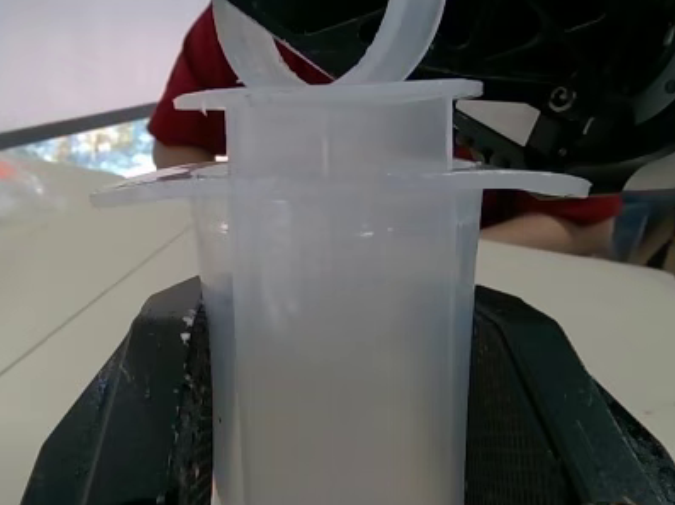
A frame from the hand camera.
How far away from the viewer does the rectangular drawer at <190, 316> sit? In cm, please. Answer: Not visible
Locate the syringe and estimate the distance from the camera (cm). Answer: <342, 398>, 8 cm
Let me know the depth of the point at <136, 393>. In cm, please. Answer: 7 cm
